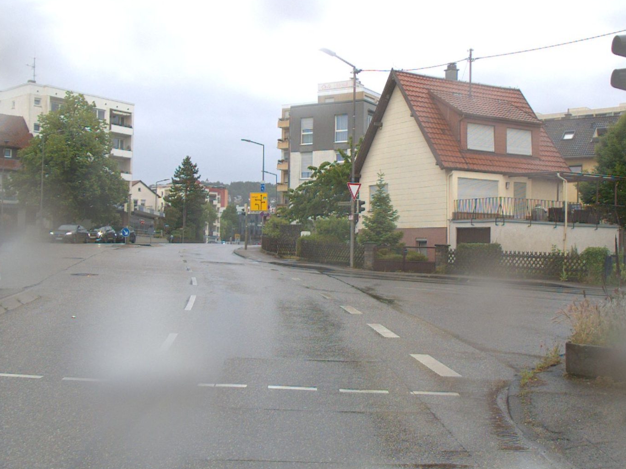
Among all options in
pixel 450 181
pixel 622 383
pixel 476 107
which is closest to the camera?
pixel 622 383

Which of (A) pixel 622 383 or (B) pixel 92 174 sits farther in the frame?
(B) pixel 92 174

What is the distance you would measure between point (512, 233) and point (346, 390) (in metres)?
24.6

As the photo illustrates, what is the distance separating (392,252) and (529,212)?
25.1 ft

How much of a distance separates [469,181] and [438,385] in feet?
87.5

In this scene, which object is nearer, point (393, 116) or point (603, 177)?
point (603, 177)

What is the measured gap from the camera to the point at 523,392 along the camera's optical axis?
6.98m

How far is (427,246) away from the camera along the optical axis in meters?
34.5

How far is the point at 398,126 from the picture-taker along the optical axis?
119ft

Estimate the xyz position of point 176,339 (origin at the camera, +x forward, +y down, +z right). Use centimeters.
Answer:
(1032, 139, -189)

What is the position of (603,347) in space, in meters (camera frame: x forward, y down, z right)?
(7.34, 1.06, 2.88)

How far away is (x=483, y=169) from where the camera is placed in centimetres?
3386

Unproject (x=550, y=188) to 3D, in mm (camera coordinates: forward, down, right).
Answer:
(36270, -2139, 11603)

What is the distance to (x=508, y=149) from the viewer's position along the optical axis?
35576 mm

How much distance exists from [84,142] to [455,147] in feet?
155

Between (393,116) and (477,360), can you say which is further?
(393,116)

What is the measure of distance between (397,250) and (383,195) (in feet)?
19.2

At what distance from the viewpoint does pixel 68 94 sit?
244ft

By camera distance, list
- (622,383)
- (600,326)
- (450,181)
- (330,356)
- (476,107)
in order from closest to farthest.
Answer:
(622,383)
(600,326)
(330,356)
(450,181)
(476,107)

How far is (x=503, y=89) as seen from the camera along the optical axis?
3934 cm

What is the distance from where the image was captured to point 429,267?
2972cm

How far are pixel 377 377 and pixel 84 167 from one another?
70.6 m

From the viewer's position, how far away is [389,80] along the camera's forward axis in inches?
1429
